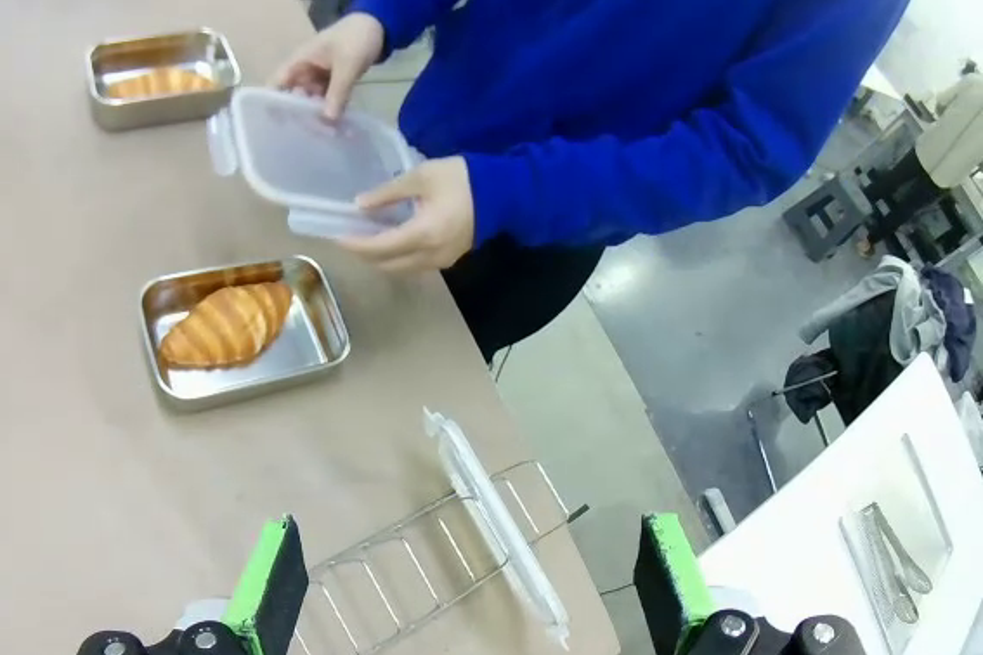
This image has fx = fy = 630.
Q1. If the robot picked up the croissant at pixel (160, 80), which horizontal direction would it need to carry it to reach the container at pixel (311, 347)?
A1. Right.

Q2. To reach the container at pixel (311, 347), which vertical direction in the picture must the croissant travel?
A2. Down.

